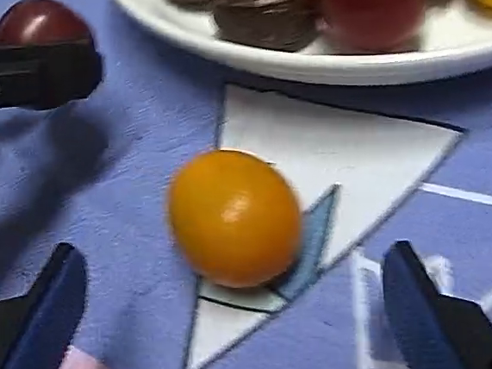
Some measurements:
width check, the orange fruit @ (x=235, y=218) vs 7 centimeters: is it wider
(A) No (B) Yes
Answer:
A
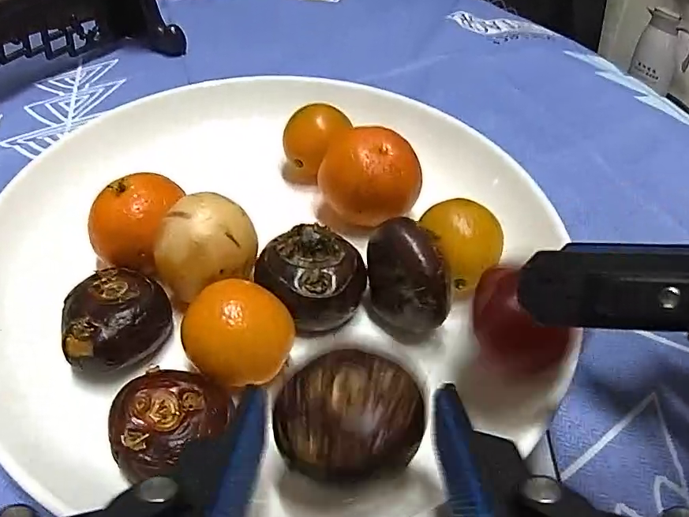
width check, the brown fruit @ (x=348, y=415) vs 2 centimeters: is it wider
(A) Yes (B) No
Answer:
A
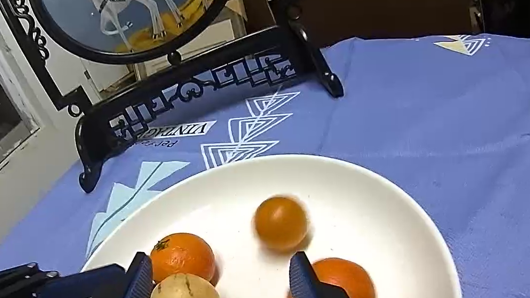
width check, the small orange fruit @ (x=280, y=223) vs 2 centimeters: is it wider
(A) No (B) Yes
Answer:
B
